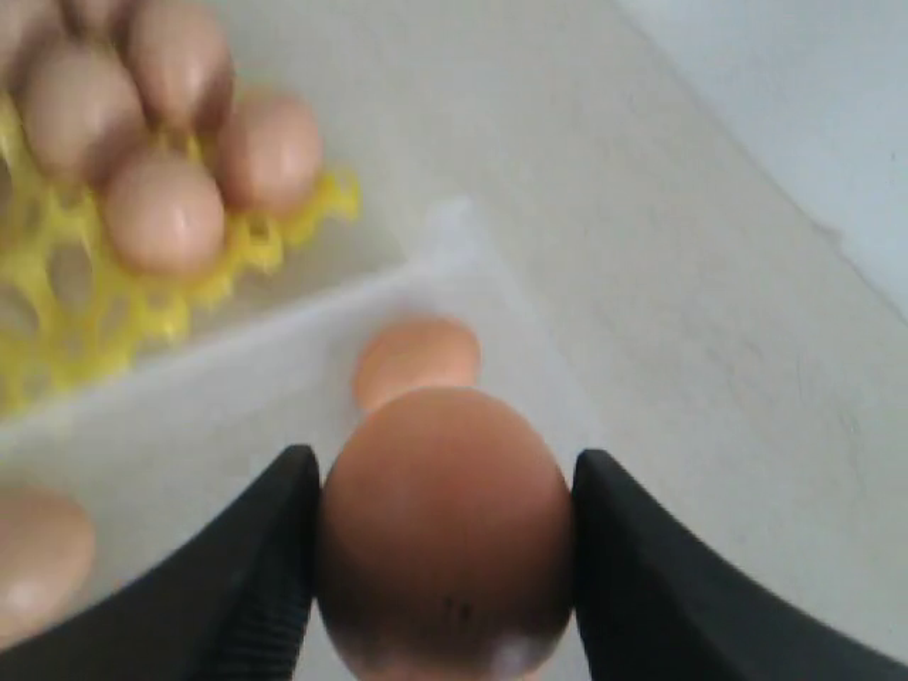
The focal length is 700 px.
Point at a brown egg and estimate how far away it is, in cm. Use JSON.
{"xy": [446, 552], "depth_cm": 9.3}
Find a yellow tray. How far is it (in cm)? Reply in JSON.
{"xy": [61, 344], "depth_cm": 25.7}
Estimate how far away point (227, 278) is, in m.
0.281
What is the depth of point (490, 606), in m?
0.092
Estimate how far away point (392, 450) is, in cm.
10.2
